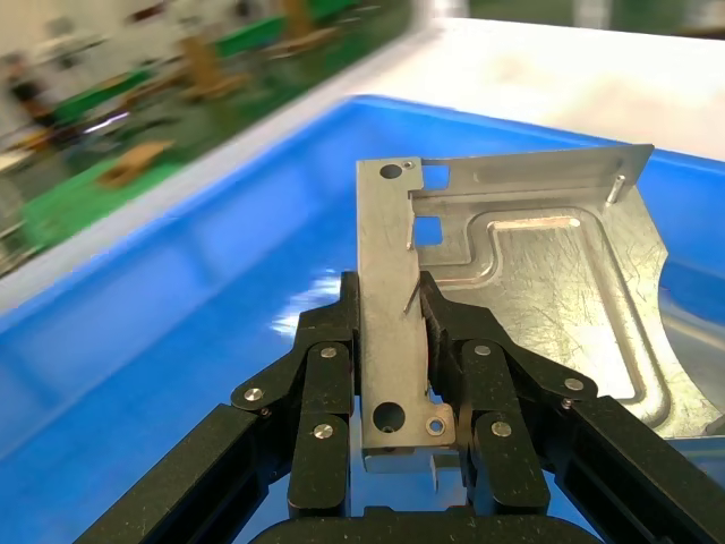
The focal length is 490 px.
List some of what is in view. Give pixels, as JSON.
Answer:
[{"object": "blue tray", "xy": [99, 328]}]

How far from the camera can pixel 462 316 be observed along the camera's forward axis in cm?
13.9

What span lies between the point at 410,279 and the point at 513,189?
7.1 cm

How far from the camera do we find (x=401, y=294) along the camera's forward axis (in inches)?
6.42

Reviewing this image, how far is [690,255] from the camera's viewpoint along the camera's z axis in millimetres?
302

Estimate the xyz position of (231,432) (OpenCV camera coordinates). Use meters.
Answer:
(-0.025, 0.031, 0.094)

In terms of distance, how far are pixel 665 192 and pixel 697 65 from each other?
28.5cm

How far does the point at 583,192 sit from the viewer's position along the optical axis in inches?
8.09

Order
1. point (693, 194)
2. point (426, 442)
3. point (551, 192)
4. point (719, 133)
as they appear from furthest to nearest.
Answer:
point (719, 133)
point (693, 194)
point (551, 192)
point (426, 442)

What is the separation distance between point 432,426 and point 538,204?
0.113 metres

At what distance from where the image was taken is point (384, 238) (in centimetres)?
17.6

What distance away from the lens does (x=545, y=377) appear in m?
0.112

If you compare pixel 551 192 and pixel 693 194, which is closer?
pixel 551 192

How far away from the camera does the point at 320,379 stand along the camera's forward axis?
11.0 cm

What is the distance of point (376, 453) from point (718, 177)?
0.256 meters

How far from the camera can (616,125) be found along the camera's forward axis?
447 mm

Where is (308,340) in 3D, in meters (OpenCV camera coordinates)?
(-0.014, 0.018, 0.127)

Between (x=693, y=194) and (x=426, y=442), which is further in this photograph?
(x=693, y=194)
